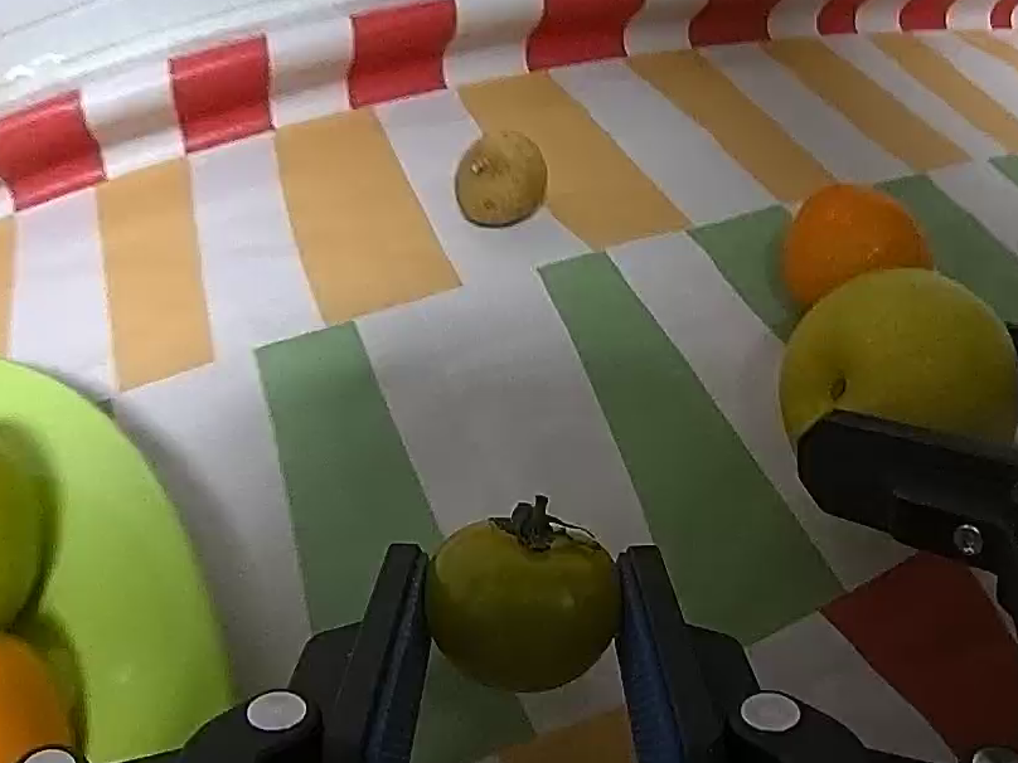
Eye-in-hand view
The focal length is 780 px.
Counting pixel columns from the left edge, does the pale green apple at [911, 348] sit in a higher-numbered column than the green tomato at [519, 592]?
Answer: yes
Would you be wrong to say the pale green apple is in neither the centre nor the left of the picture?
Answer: no
